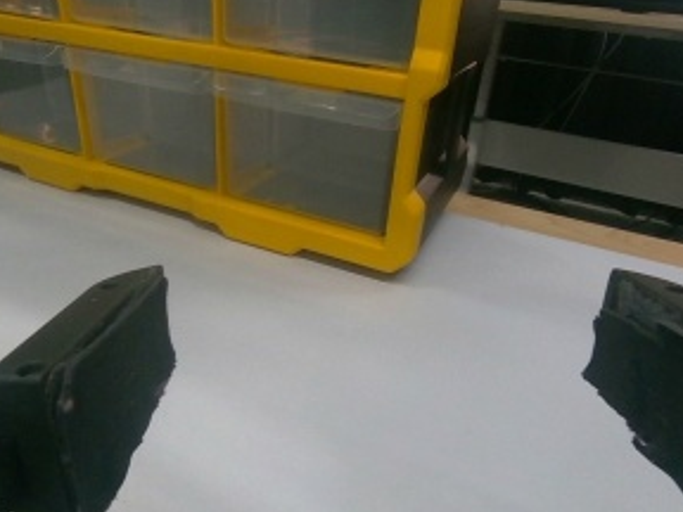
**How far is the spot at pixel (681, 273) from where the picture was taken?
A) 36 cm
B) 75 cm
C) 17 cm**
A) 36 cm

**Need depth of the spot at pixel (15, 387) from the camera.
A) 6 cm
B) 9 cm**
A) 6 cm

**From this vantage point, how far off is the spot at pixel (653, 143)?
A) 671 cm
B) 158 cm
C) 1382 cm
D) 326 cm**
B) 158 cm

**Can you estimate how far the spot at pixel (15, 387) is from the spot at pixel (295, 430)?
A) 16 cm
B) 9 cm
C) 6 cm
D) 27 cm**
A) 16 cm

